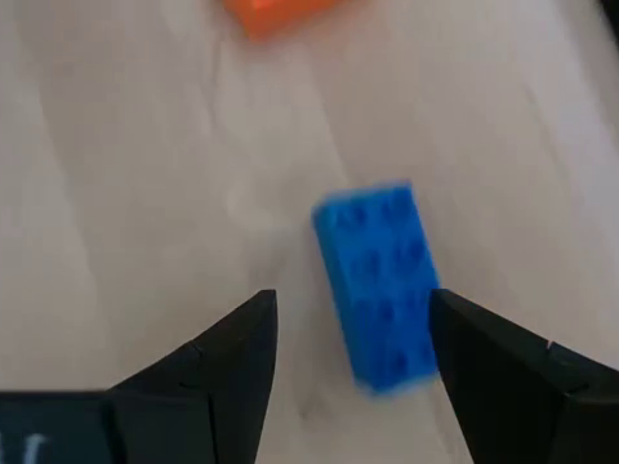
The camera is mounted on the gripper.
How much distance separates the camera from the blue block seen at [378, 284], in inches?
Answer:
5.1 in
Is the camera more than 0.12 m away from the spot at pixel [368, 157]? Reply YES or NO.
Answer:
YES
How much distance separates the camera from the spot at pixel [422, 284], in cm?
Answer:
13.3 cm
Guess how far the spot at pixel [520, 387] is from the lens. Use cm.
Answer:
6.6 cm
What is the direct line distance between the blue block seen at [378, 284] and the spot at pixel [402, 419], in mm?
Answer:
52 mm
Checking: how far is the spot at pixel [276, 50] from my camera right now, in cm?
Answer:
15.8 cm
